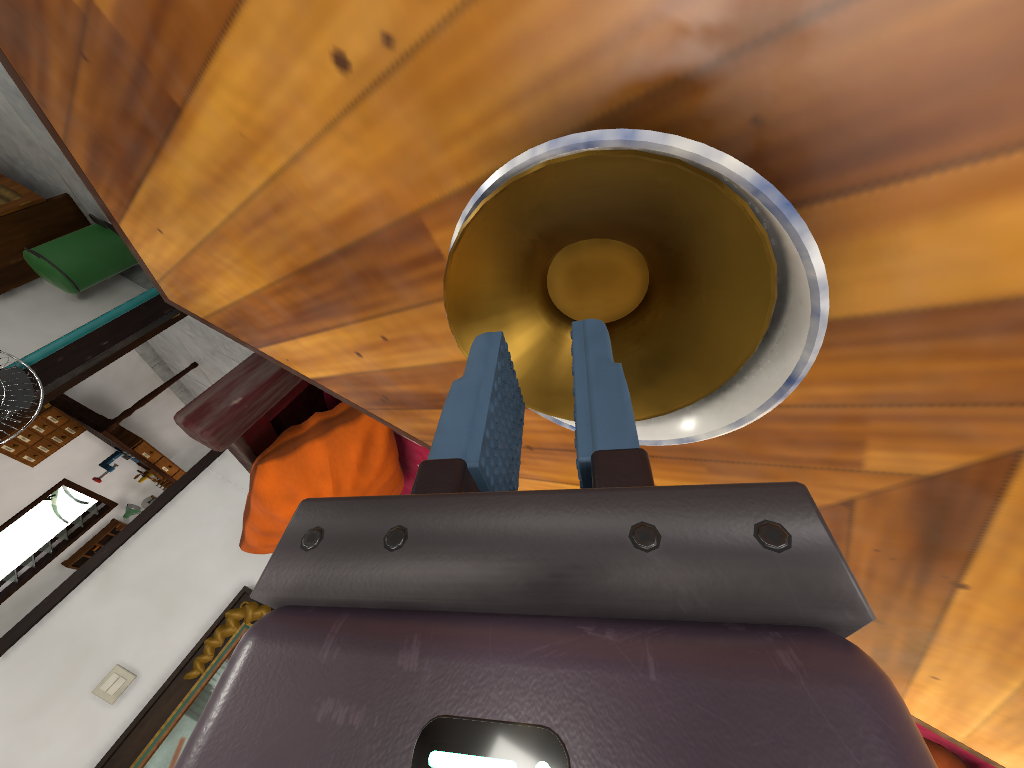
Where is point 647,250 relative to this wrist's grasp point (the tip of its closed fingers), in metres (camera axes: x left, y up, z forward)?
(-0.038, 0.044, 0.005)

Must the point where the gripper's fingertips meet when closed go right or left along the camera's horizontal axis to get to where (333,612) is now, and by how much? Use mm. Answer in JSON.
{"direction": "left", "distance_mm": 42}

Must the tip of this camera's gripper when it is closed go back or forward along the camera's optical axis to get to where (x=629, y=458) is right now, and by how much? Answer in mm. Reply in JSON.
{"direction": "back", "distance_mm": 57}

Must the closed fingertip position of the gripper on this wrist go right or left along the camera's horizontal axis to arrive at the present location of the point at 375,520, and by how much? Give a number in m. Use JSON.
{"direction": "left", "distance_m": 0.038}

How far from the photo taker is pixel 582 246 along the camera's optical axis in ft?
0.500

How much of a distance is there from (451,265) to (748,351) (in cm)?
11.4

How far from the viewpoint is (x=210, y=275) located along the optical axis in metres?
0.350

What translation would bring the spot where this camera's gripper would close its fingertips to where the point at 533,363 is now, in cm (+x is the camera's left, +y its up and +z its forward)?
(0.2, 0.4, 4.7)

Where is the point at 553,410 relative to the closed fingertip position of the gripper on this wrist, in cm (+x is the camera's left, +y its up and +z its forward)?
(-0.9, -1.9, 5.5)

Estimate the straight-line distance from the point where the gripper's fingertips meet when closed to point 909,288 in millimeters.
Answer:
138

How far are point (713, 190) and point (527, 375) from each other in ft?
0.341

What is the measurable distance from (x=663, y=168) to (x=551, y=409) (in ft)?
0.371

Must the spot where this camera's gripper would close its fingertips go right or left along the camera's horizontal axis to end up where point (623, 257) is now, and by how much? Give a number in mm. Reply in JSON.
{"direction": "right", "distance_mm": 34}

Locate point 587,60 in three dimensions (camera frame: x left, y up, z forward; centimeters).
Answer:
(-2.6, 11.2, 12.8)

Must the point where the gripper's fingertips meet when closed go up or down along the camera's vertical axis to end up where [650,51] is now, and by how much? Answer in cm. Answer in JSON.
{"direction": "up", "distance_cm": 10.3}

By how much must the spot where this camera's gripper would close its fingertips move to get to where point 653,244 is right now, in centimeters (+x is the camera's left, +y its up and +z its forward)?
(-3.8, 4.4, 0.1)

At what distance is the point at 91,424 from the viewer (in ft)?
8.795

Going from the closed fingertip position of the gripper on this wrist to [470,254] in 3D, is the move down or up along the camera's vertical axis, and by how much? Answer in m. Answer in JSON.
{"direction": "up", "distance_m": 0.042}

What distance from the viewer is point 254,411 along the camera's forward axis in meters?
0.641

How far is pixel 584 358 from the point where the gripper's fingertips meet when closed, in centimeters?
3.0
